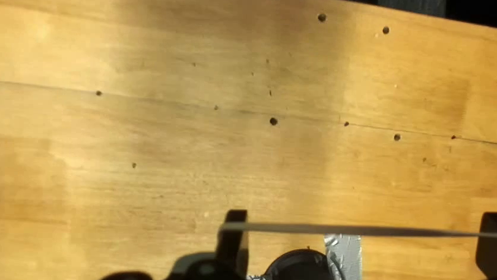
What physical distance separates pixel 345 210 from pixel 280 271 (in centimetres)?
11.2

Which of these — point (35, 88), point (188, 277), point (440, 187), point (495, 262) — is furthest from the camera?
point (440, 187)

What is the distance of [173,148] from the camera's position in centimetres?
51.1

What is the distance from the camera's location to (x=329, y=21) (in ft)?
1.67

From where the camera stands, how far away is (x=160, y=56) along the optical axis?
497mm

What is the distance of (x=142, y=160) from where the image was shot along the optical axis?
1.674ft

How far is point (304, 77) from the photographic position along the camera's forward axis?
0.52 metres

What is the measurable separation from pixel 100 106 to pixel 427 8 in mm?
1208

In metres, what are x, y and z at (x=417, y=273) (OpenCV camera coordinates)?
(0.228, 0.180, 0.564)

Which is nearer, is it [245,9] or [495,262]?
[495,262]

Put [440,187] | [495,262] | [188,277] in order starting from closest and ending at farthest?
[188,277], [495,262], [440,187]

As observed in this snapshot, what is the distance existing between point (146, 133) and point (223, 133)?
0.285 feet

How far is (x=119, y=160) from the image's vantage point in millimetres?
508

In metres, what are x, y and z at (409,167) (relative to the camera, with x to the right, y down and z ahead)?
(0.207, 0.035, 0.543)

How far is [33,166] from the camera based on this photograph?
501 millimetres

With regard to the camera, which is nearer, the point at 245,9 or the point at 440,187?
the point at 245,9

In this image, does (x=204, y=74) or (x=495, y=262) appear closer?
(x=495, y=262)

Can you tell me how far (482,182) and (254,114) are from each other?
1.048ft

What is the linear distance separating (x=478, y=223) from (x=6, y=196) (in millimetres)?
582

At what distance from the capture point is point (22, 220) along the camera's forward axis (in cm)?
50.8

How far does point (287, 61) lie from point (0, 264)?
1.320 feet

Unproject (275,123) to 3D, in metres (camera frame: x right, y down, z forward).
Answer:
(0.032, -0.020, 0.521)

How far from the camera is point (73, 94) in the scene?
49.4cm
